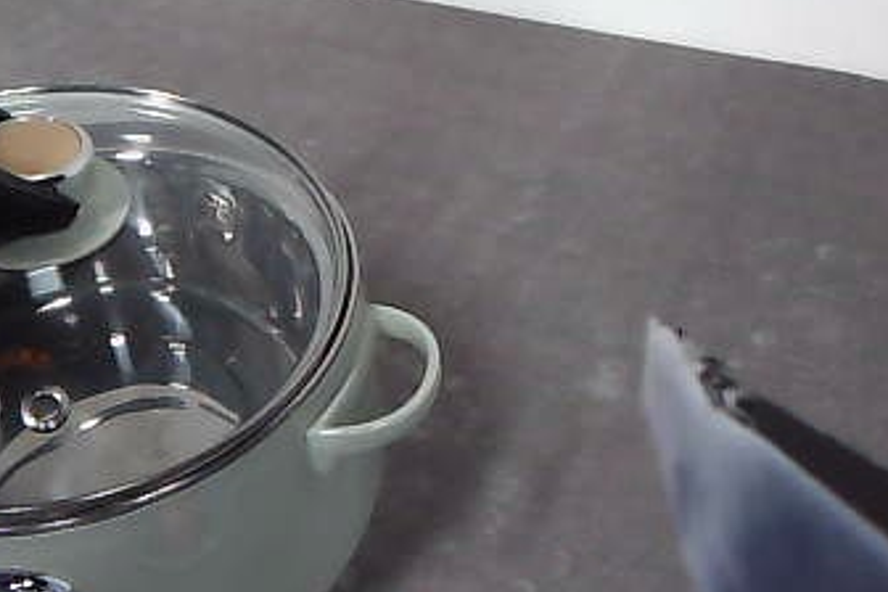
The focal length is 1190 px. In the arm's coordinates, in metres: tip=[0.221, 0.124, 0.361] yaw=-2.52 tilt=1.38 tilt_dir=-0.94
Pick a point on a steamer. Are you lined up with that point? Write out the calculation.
Steamer: at (215, 540)
Where the gripper would land if lowered vertically: below the picture
Gap right in the picture ≈ -0.043 m
Gap up in the picture ≈ 0.176 m
Picture right, in the arm's axes = (cos(yaw), sin(yaw)) = (cos(-2.52), sin(-2.52)) = (-0.813, -0.582)
Picture up, in the arm's axes = (-sin(yaw), cos(yaw)) = (0.582, -0.813)
Move = gap right * picture right + gap up * picture up = -0.043 * (-0.813, -0.582) + 0.176 * (0.582, -0.813) = (0.137, -0.118) m
Goal = tip + move = (0.221, 0.124) + (0.137, -0.118) = (0.358, 0.006) m
Distance to move = sqrt(0.137^2 + (-0.118)^2) = 0.181 m
Lined up (within 0.02 m)? 0.181 >= 0.02, so no
